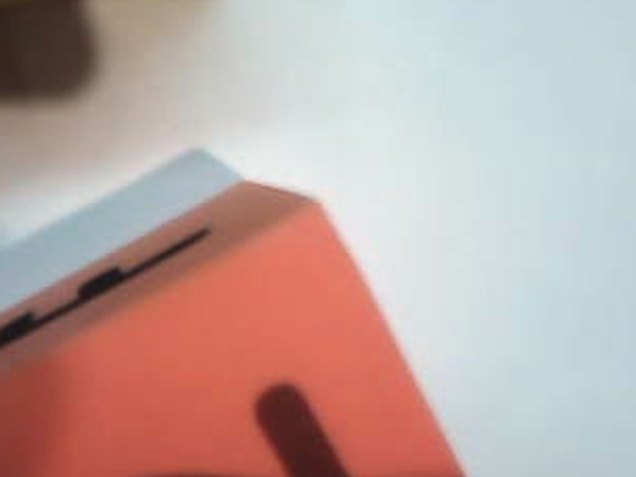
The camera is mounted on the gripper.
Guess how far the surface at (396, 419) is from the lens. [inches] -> 4.1
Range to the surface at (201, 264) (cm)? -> 9.9
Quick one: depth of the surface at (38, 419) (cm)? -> 9.6
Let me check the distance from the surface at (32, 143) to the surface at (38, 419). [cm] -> 5.8
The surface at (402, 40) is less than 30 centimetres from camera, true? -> yes
